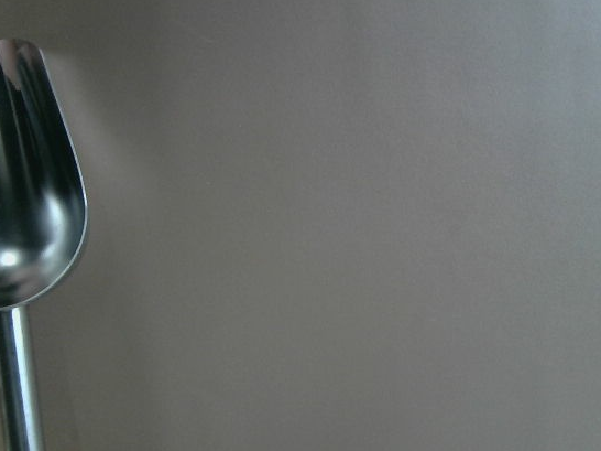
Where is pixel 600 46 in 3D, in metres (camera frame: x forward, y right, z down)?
(0.321, 0.194, -0.116)

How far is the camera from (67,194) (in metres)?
0.28

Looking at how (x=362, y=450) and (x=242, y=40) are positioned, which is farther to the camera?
(x=362, y=450)

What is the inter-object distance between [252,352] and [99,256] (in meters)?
0.11

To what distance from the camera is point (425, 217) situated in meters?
0.32

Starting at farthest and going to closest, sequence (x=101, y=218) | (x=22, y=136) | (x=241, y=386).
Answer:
1. (x=241, y=386)
2. (x=101, y=218)
3. (x=22, y=136)

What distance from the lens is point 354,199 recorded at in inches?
12.52

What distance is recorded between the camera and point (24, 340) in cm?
26.8

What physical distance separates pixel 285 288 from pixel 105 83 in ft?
0.53

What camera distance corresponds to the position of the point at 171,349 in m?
0.32

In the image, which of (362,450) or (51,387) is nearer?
(51,387)

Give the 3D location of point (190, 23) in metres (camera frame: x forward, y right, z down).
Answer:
(0.295, -0.063, -0.116)

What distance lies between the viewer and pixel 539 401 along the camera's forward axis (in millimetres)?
349

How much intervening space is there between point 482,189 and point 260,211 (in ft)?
0.47

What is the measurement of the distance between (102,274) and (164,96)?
11.1 centimetres

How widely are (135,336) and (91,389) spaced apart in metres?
0.04

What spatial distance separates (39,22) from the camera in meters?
0.29

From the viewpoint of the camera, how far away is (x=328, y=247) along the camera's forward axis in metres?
0.32

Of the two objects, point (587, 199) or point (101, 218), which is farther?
point (587, 199)

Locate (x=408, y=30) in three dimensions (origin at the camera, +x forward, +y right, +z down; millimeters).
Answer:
(308, 66, -119)

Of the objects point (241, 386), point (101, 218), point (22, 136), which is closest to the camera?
point (22, 136)

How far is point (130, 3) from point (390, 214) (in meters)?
0.20

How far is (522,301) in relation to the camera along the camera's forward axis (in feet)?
1.11
